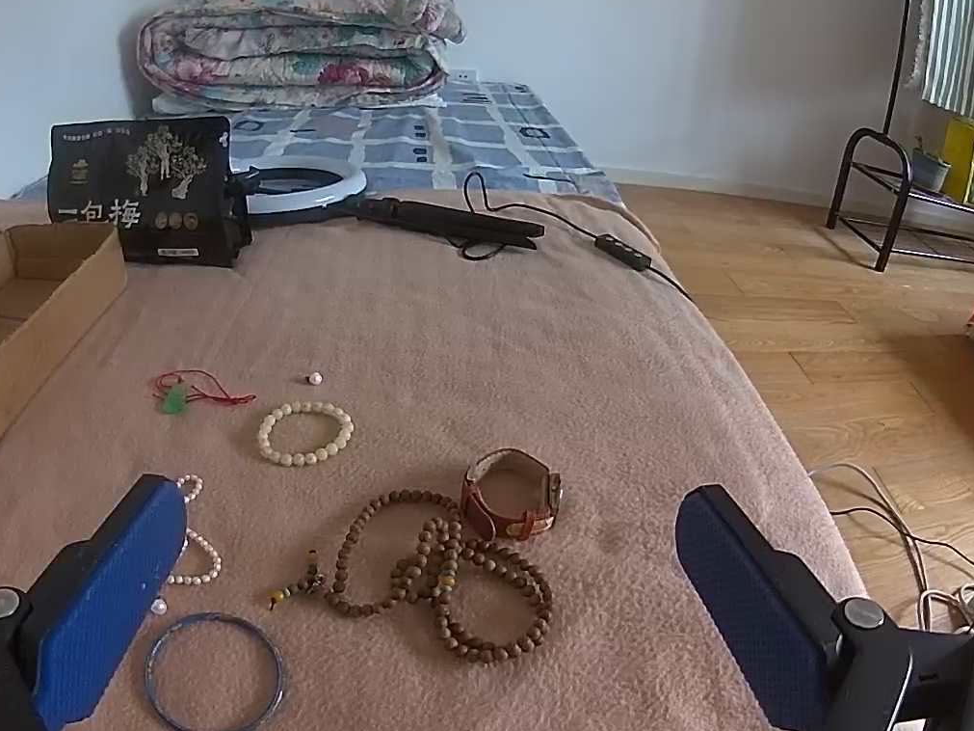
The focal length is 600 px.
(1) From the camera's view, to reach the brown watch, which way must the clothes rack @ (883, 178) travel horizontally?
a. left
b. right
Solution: a
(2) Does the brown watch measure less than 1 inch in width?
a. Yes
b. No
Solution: b
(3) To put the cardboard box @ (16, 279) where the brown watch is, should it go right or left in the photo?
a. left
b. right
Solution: b
